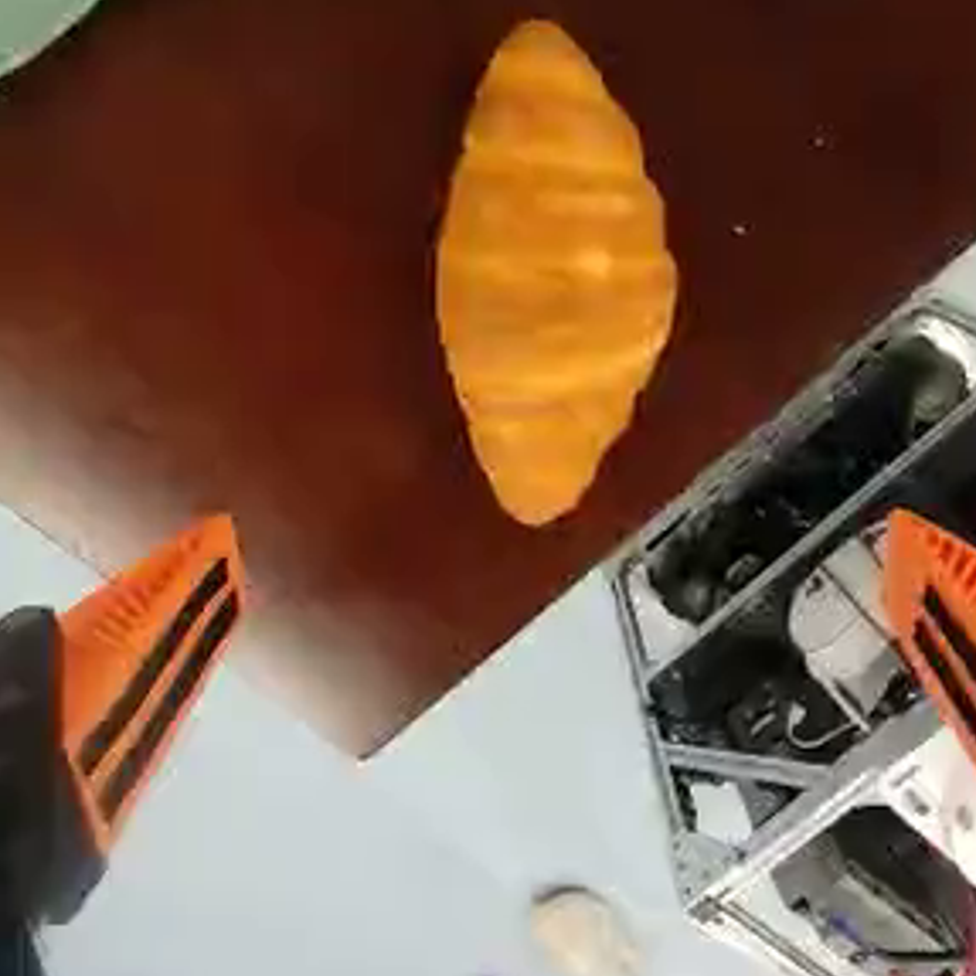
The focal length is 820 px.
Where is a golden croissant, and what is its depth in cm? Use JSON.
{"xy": [556, 270], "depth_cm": 21.3}
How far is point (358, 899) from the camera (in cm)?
138.1
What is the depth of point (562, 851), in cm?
137.6
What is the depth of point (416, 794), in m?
1.299
